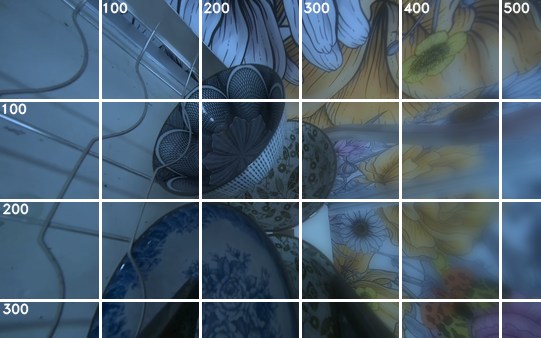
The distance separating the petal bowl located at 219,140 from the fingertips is 13.5 centimetres.
